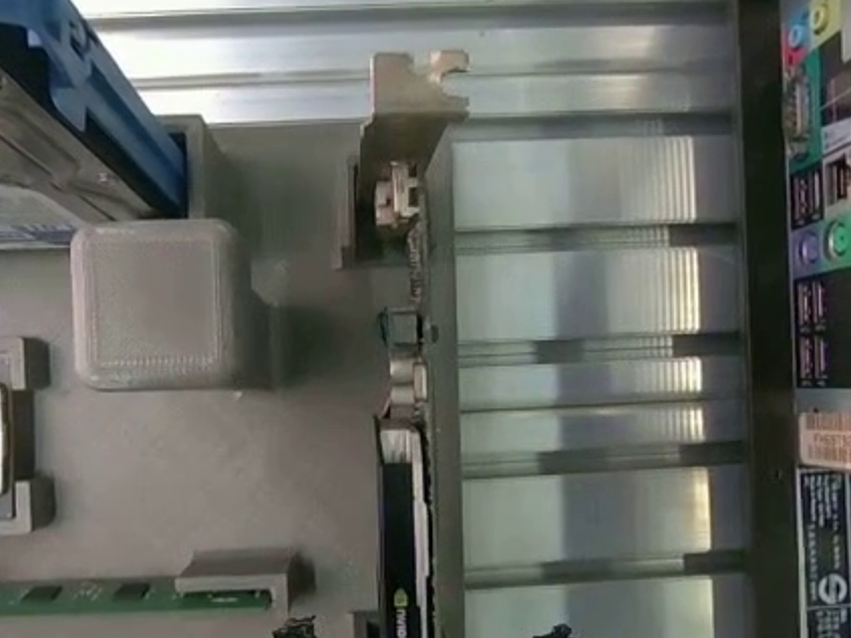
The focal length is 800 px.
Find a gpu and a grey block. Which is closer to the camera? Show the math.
Gpu: at (407, 526), depth ~ 20.0 cm
Grey block: at (155, 304), depth ~ 13.2 cm
Compare the depths: 13.2 < 20.0
Closer to the camera: grey block
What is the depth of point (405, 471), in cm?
20.0
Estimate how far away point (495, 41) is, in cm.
27.9
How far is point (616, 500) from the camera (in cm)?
28.6
